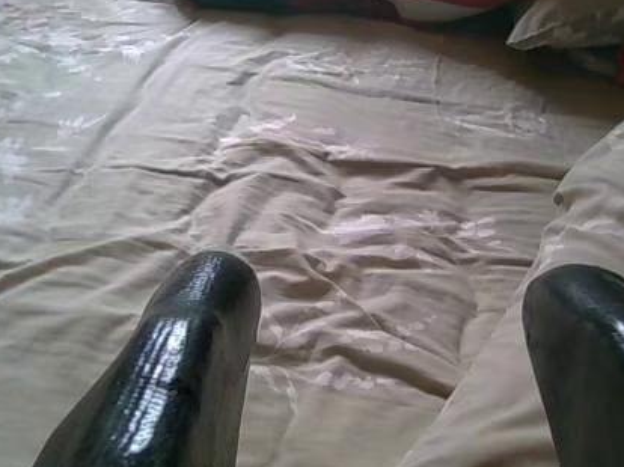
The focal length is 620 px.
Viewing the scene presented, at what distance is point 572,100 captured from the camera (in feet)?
2.928

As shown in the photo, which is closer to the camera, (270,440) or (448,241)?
(270,440)

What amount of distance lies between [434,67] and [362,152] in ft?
0.915

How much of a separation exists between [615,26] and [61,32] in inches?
32.87

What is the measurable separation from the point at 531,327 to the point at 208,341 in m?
0.058

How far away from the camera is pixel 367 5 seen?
42.43 inches

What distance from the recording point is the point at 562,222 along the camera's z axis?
1.790ft

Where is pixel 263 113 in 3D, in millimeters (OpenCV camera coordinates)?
(-65, -158, 821)

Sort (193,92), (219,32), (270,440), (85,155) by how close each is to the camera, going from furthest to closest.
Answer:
1. (219,32)
2. (193,92)
3. (85,155)
4. (270,440)

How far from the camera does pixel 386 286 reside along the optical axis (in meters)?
0.576

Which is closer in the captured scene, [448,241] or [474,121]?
[448,241]

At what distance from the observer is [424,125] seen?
819mm

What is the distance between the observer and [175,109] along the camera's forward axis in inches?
32.25

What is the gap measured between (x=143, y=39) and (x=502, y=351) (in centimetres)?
78.8

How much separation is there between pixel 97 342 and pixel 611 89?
82.9 cm

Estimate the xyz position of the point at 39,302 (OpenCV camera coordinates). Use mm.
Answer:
(-234, 60, 534)

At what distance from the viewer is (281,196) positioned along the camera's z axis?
2.233 ft

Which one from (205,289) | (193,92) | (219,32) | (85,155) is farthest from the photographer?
(219,32)

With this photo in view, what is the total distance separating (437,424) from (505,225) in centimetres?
34.5

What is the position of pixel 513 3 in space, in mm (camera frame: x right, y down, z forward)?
(319, -365, 961)

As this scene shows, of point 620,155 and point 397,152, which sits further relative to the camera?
point 397,152

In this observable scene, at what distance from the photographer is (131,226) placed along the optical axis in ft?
2.049

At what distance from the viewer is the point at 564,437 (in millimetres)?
88
